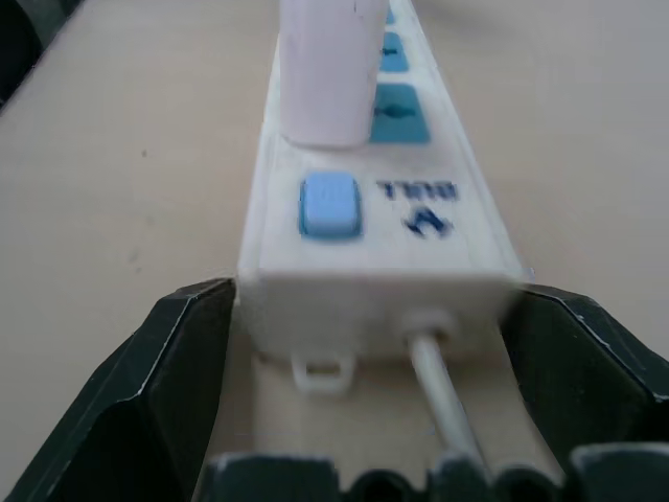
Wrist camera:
From where this photo was taken, how far away is the blue switch @ <329, 206>?
(1) 7.9 inches
(2) 3.6 inches

2

From where this photo was taken, how far away is the spot at pixel <365, 178>?
(1) 7.0 inches
(2) 2.4 inches
(3) 4.1 inches

3

From where this photo was taken, how far away is the spot at pixel <447, 162>?
(1) 9.5 inches
(2) 2.0 inches
(3) 4.3 inches
(4) 21.0 inches

3

From where this photo was taken, how far away is the spot at pixel <499, 316>?
(1) 6.3 inches
(2) 2.2 inches
(3) 10.5 inches
(4) 3.7 inches

4

From where this photo was taken, how far away is the spot at pixel <287, 168>?
(1) 4.1 inches
(2) 0.5 inches
(3) 1.0 inches
(4) 2.1 inches

1

From where this photo was taken, how far away is the spot at pixel <144, 228>?
(1) 10.0 inches
(2) 5.3 inches

2

Where along the depth axis is the spot at pixel <406, 221>, counting from the camera?
(1) 0.9 inches
(2) 2.3 inches
(3) 3.7 inches
(4) 1.4 inches

3

How far apart are the blue switch @ <329, 206> and the spot at pixel <406, 221> in real space, point to point? Report lengths in inches.

0.7 inches

